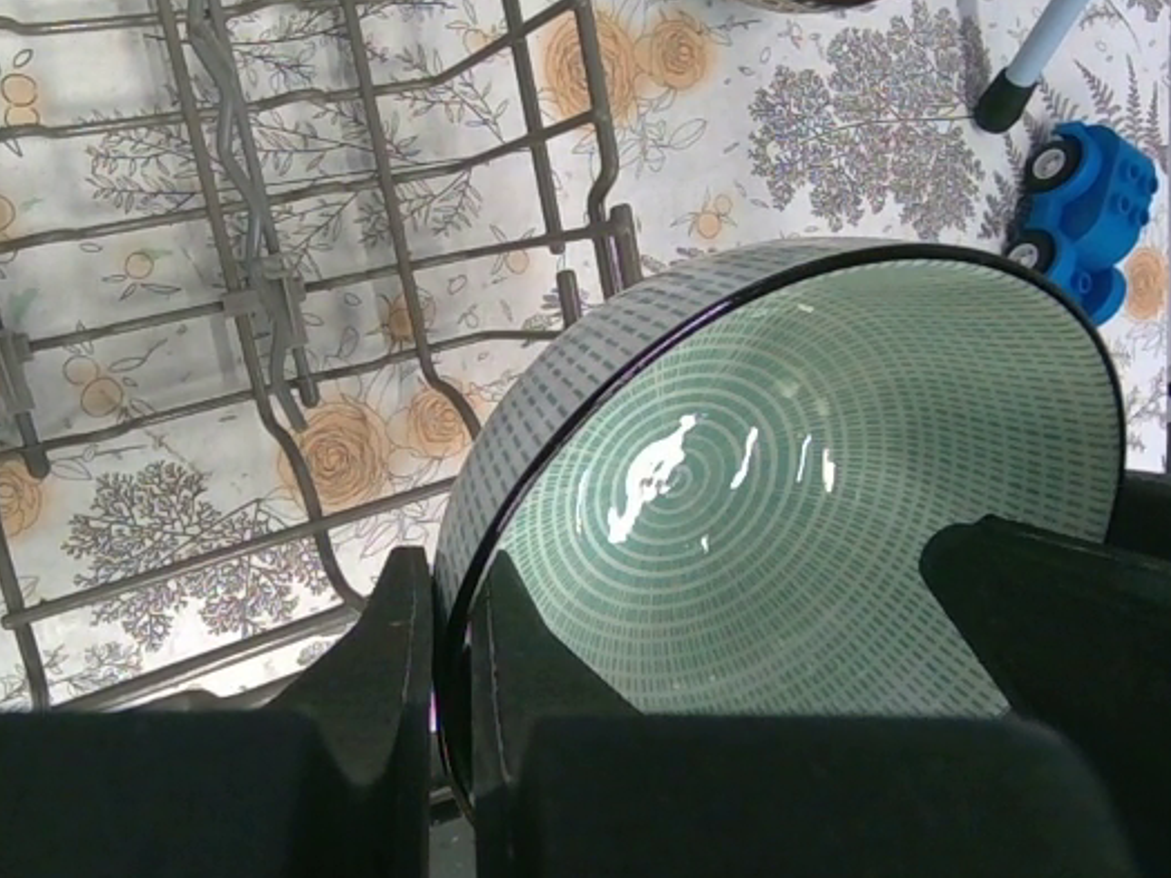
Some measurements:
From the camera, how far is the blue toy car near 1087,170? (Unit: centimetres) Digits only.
44.2
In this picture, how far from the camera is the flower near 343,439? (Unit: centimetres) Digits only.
32.9
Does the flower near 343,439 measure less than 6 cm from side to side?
yes
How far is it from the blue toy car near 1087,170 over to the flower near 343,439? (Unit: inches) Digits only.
14.6
